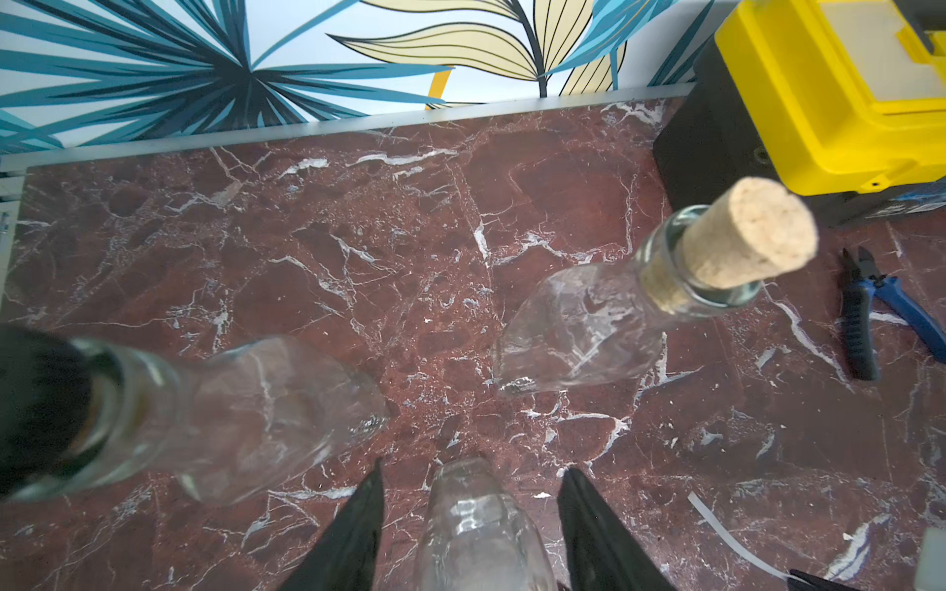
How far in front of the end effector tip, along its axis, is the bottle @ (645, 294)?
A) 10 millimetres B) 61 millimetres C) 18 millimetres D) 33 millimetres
D)
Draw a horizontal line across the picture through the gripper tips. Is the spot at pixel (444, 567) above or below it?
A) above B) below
B)
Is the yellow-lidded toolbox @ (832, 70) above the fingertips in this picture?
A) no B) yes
B)
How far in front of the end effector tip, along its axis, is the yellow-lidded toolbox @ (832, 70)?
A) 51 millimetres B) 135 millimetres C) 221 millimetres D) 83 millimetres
C)
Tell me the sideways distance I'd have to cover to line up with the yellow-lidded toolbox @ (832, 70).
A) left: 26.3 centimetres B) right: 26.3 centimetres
B)
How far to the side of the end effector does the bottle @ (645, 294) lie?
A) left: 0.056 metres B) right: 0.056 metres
B)
